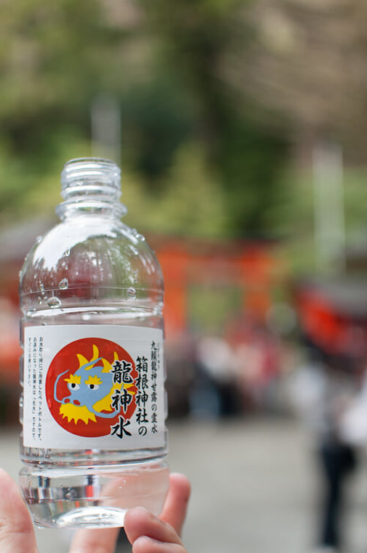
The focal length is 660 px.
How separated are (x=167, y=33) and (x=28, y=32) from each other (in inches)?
257

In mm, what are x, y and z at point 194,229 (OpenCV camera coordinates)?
(478, -2008, 28405)

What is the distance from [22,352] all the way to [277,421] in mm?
11563

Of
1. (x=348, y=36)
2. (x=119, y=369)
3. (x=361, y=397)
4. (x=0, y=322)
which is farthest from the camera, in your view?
(x=348, y=36)

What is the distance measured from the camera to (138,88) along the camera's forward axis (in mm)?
31269

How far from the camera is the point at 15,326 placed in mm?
11598

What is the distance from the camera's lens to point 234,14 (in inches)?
1056

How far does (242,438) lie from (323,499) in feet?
18.9

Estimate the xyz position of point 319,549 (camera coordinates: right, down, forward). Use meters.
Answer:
(1.03, 2.06, 4.99)

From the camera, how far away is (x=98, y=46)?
30839mm

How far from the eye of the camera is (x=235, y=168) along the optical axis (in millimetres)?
32414

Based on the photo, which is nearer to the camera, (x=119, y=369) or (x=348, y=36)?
(x=119, y=369)

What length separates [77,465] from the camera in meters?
1.55

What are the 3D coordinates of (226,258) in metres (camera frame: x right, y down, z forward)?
(0.98, -0.41, 15.10)

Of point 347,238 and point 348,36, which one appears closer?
point 348,36

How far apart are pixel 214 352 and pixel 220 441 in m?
3.14

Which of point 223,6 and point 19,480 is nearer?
point 19,480

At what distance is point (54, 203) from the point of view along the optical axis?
77.9 feet

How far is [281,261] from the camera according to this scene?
53.5 feet

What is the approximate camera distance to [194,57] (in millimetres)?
31974

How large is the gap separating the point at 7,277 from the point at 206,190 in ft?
61.2

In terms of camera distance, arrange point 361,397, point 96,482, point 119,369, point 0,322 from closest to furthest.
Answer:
1. point 119,369
2. point 96,482
3. point 361,397
4. point 0,322

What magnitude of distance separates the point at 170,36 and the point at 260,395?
73.9 feet
